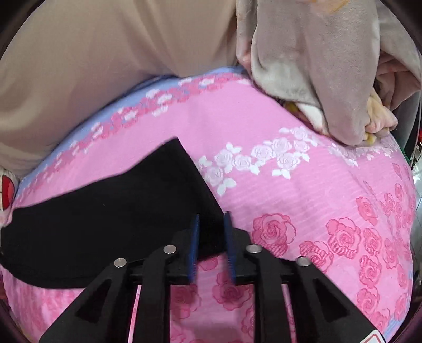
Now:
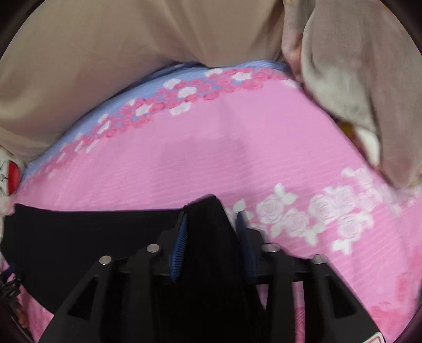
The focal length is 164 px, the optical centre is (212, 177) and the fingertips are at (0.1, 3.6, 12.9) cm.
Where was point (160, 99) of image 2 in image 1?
[144, 106]
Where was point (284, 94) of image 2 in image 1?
[239, 90]
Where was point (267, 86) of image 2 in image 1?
[226, 86]
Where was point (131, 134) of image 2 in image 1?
[122, 134]
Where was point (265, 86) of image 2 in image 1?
[225, 86]
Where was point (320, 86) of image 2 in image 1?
[265, 78]
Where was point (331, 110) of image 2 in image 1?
[275, 94]
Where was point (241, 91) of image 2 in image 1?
[206, 92]
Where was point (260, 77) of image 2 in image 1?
[221, 80]
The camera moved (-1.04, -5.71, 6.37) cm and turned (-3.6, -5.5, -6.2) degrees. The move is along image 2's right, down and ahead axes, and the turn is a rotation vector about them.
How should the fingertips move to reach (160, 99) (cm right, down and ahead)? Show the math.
In image 1: (144, 106)
Lens distortion: too large to triangulate
Depth by eye ≈ 27.7 cm
Right of the camera ≈ -9.9 cm
Down from the camera ≈ -15.0 cm
From the fingertips = (right, down, depth) − fingertips = (-9.9, -15.0, 27.7) − (0.1, 3.6, 12.9) = (-10.0, -18.6, 14.8) cm
If I closed now, would that point be between the fingertips? no
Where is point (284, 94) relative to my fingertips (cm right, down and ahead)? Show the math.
In image 1: (239, 90)
Lens distortion: too large to triangulate
Depth by eye ≈ 20.9 cm
Right of the camera ≈ 11.1 cm
Down from the camera ≈ -12.7 cm
From the fingertips = (right, down, depth) − fingertips = (11.1, -12.7, 20.9) − (0.1, 3.6, 12.9) = (11.0, -16.3, 8.0) cm
If I closed now, would that point be between the fingertips? no
